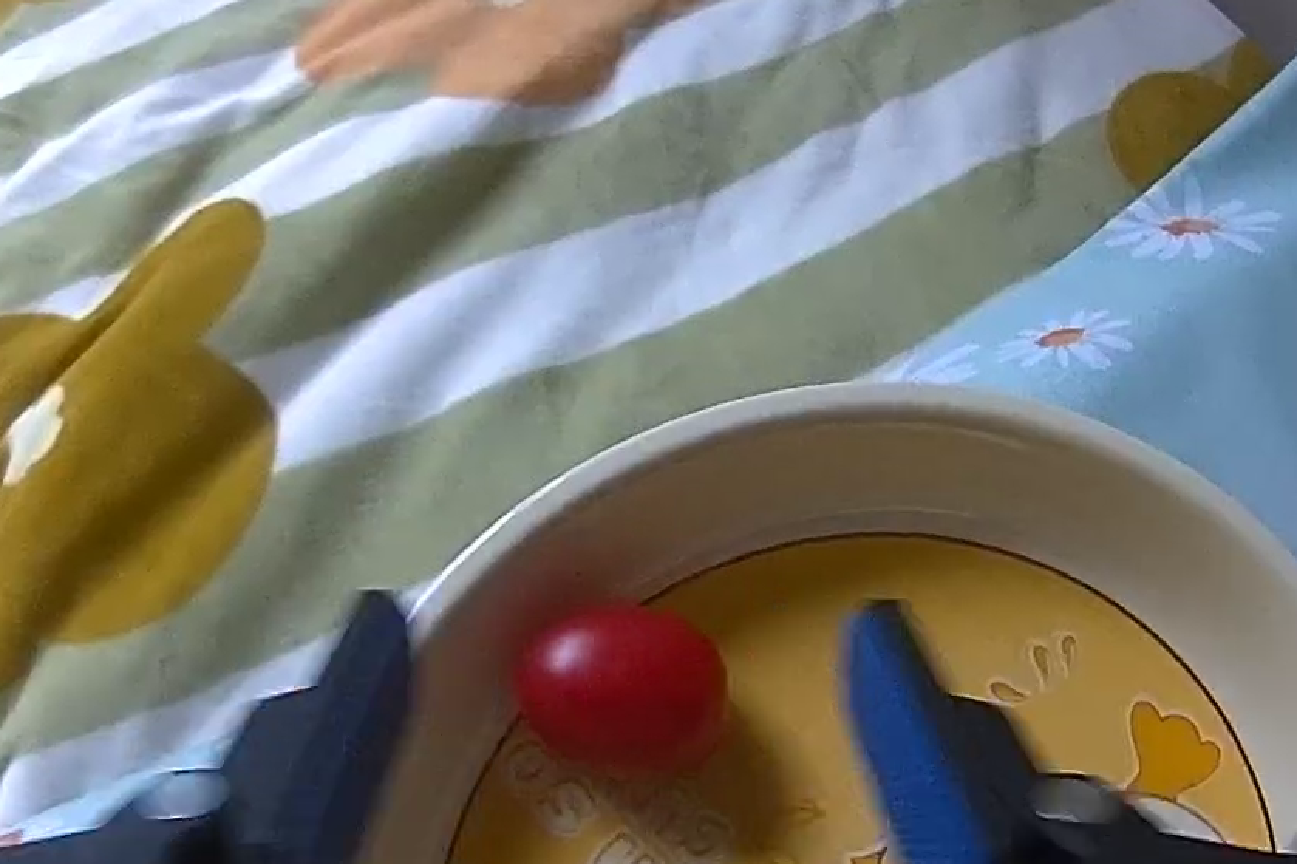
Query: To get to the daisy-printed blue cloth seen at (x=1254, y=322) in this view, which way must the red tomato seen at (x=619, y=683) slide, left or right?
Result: right
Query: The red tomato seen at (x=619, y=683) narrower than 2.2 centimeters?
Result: nope
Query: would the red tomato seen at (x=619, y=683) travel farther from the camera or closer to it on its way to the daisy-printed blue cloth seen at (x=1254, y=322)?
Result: farther
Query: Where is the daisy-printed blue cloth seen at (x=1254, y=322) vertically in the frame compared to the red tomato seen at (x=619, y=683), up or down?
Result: up
